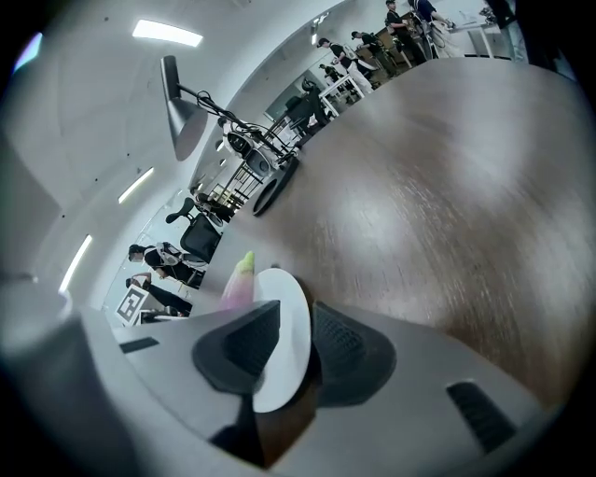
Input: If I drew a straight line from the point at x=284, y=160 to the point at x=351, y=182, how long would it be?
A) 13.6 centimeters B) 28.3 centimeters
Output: B)
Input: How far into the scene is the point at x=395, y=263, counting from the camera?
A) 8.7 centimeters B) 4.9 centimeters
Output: A)
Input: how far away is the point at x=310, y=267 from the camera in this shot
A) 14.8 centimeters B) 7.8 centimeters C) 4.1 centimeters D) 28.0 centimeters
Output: A)
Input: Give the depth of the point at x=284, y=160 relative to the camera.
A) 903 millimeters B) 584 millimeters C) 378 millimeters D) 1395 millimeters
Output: C)
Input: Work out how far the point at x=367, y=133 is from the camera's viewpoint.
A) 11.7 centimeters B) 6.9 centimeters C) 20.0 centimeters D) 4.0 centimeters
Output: C)
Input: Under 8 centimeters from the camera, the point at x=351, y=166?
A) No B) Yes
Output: A)
